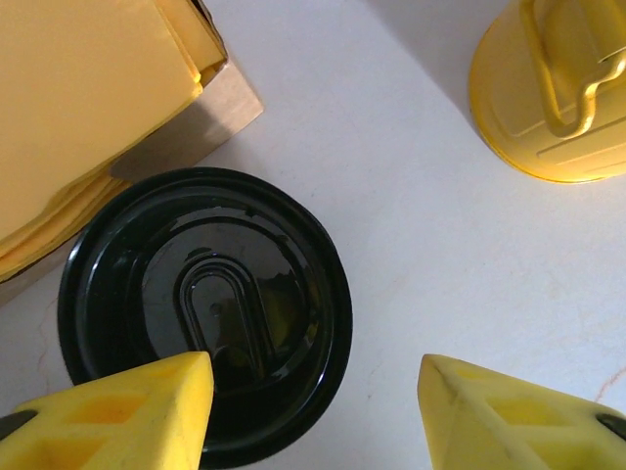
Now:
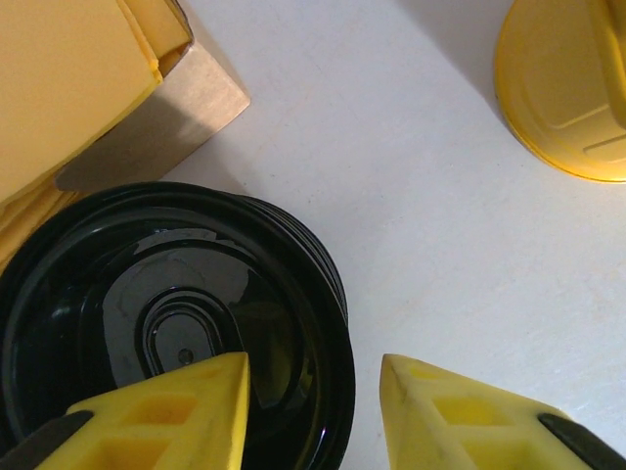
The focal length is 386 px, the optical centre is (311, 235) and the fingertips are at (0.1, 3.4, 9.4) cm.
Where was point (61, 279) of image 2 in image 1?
[121, 243]
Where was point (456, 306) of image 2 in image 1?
[436, 285]
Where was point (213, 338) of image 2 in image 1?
[239, 296]
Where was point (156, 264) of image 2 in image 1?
[194, 236]
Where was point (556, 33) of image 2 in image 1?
[510, 63]
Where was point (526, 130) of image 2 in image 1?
[494, 138]
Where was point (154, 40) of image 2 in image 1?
[195, 58]
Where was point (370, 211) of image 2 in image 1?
[364, 204]
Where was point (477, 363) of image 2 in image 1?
[453, 334]
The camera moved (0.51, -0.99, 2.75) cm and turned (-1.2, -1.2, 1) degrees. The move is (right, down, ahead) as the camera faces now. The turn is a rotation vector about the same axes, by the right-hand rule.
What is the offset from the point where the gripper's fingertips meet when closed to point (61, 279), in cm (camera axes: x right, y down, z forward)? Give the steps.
In image 1: (121, 243)
Lens distortion: small
With the camera's turn undone = (121, 243) rotated by (1.2, 1.2, -1) degrees = (131, 238)
Disparity in x = 131 - 61 = 70 px
Pixels from centre = 131 - 311 = -180 px
Depth = (focal length * move right - pixels from centre * move ahead) / disparity = (386 * 0.51 - (-180) * 2.75) / 70 = (196.86 - (-495)) / 70 = 691.86 / 70 = 9.9 cm
Right of the camera = (x - centre x) * depth / focal length = (61 - 311) * 9.9 / 386 = -6.4 cm
Down from the camera = (y - centre y) * depth / focal length = (279 - 235) * 9.9 / 386 = 1.1 cm
Offset = (right, down, depth) - fingertips = (-6.4, 1.1, 9.9) - (0.1, 3.4, 9.4) = (-6.5, -2.3, 0.5) cm
Between the fingers? no
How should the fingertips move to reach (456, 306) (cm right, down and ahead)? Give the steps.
In image 1: (436, 285)
Lens distortion: small
With the camera's turn undone = (436, 285) rotated by (1.2, 1.2, -1) degrees = (445, 275)
Disparity in y = 275 - 306 = -31 px
Pixels from centre = 275 - 235 = 40 px
Depth = (focal length * move down - pixels from centre * move ahead) / disparity = (386 * (-0.99) - 40 * 2.75) / (-31) = (-382.14 - 110) / (-31) = -492.14 / (-31) = 15.9 cm
Right of the camera = (x - centre x) * depth / focal length = (456 - 311) * 15.9 / 386 = 6.0 cm
Down from the camera = (y - centre y) * depth / focal length = (306 - 235) * 15.9 / 386 = 2.9 cm
Offset = (right, down, depth) - fingertips = (6.0, 2.9, 15.9) - (0.1, 3.4, 9.4) = (5.9, -0.5, 6.5) cm
Between the fingers? no
